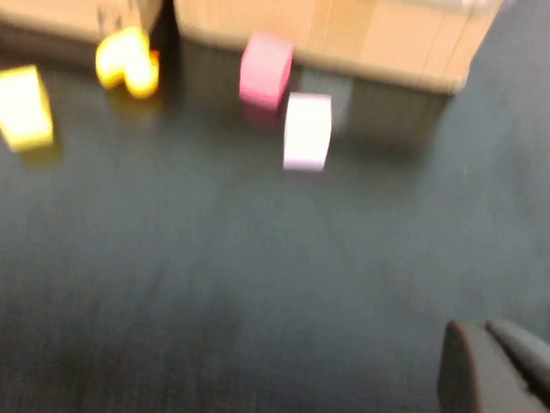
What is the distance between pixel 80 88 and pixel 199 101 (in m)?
0.11

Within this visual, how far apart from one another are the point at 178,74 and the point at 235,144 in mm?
99

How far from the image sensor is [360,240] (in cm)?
43.1

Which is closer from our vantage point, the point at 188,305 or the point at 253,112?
the point at 188,305

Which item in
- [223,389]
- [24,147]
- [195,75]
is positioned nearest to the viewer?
[223,389]

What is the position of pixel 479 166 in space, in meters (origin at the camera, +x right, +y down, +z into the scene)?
(0.188, -0.047, 0.481)

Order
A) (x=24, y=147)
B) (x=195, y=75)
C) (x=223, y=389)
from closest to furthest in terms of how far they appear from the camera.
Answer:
(x=223, y=389) < (x=24, y=147) < (x=195, y=75)

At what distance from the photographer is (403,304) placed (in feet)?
1.33

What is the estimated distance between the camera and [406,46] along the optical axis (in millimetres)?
491

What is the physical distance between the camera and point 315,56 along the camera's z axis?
525 mm

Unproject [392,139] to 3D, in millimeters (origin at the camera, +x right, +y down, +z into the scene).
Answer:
(111, -73, 487)

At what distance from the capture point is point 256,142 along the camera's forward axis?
471 mm

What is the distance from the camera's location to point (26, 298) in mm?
381

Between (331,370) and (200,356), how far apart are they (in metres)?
0.09

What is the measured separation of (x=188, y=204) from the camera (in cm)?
43.2

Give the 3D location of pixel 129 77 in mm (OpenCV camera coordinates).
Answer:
(-132, -128, 480)

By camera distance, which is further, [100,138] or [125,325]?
[100,138]

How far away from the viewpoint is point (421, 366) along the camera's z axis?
1.255 ft

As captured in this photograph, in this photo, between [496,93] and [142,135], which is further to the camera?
[496,93]

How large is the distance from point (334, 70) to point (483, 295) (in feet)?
0.84

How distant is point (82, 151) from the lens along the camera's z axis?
44.8 cm

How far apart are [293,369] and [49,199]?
0.23 metres

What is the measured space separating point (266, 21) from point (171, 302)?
283 mm
